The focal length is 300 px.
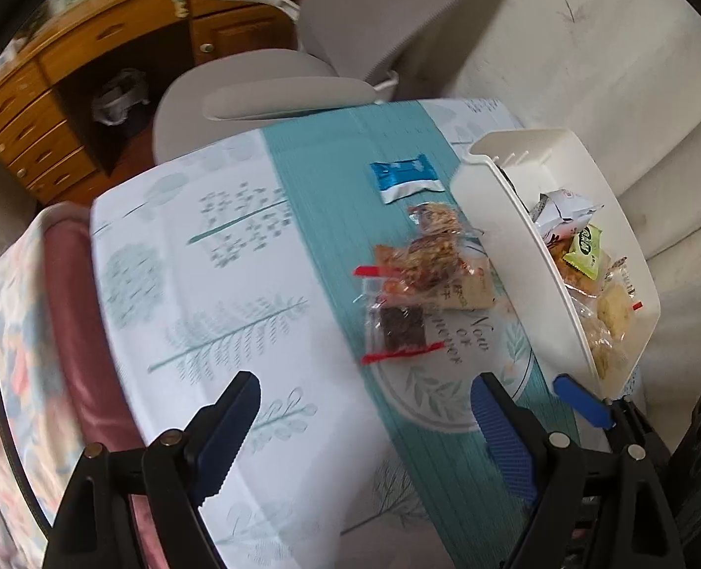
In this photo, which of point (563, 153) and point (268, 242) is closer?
point (268, 242)

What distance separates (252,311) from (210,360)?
2.32 inches

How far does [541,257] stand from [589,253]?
0.099 m

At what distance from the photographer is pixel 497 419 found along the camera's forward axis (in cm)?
8.3

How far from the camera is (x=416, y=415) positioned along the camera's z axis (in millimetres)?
261

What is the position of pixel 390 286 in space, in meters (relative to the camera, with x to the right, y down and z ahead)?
(0.036, 0.002, 0.273)

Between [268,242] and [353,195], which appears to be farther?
[353,195]

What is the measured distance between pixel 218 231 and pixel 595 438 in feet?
1.819

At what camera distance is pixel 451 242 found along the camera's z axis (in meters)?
0.268

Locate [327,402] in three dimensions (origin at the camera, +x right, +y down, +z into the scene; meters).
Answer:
(-0.020, 0.103, 0.251)

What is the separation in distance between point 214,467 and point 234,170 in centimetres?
29.9

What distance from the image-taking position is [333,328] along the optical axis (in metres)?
0.271

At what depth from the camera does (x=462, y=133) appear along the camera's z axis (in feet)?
1.251

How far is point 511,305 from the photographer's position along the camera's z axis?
31.5cm

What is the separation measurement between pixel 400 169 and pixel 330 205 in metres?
0.087

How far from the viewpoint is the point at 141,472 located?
0.183ft

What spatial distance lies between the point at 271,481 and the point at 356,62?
63.0 cm

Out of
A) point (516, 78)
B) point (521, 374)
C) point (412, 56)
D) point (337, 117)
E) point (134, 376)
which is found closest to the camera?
point (134, 376)

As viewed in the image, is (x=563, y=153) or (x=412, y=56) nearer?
(x=563, y=153)

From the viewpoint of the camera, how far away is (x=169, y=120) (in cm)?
53.4

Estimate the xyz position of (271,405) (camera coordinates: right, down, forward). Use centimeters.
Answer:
(-6.9, 10.3, 24.1)

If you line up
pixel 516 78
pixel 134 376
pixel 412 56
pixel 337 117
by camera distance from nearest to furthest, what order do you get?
pixel 134 376
pixel 337 117
pixel 516 78
pixel 412 56

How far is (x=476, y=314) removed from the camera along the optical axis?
0.302m
